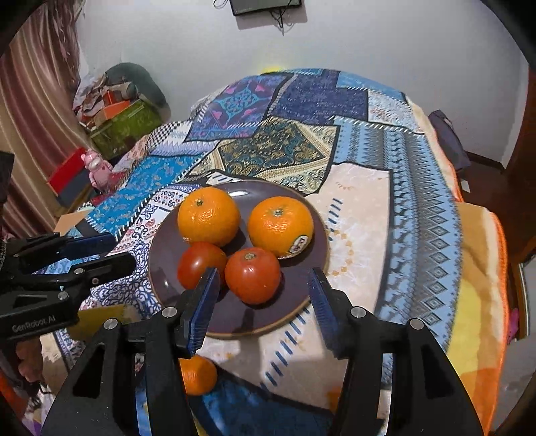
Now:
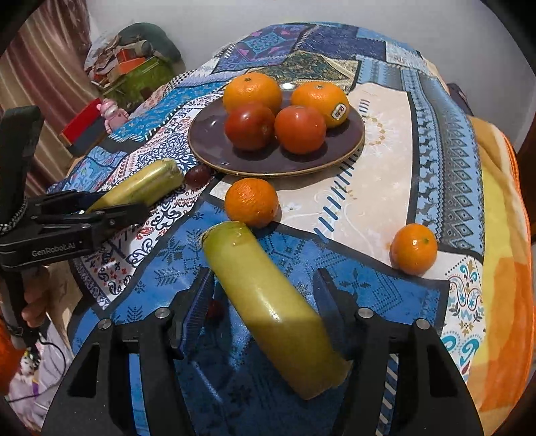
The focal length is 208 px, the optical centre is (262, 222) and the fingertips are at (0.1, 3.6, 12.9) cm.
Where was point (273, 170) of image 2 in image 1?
[225, 325]
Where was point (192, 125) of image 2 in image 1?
[154, 237]
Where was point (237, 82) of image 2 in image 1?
[190, 205]
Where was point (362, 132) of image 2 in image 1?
[326, 256]
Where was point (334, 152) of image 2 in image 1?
[290, 297]
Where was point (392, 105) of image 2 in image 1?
[368, 205]
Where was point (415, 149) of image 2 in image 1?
[384, 277]
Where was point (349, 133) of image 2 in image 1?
[311, 259]
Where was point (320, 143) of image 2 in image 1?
[272, 292]
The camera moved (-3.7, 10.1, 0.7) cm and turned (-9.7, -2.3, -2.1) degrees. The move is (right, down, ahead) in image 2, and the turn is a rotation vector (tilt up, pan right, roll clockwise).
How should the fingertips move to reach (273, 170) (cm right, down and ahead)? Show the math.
Match in image 1: (225, 325)
Lens distortion: too large to triangulate
Depth ≈ 16.5 cm
Right of the camera = (x − centre x) × depth ÷ focal length = (273 − 262) × 16.5 ÷ 208 = 0.9 cm
Down from the camera = (y − centre y) × depth ÷ focal length = (170 − 222) × 16.5 ÷ 208 = -4.1 cm
From the fingertips = (right, down, depth) − fingertips = (0.9, -4.1, 16.5) − (0.1, 3.6, 12.9) = (0.8, -7.7, 3.6) cm
Would the fingertips close on that exact spot? no
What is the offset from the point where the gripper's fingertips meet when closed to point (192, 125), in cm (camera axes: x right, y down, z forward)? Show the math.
Match in image 1: (154, 237)
Lens distortion: too large to triangulate
Depth ≈ 21.5 cm
Right of the camera ≈ -8.2 cm
Down from the camera ≈ -11.3 cm
From the fingertips = (right, down, depth) − fingertips = (-8.2, -11.3, 21.5) − (0.1, 3.6, 12.9) = (-8.3, -14.9, 8.6) cm
Would the fingertips close on that exact spot? no
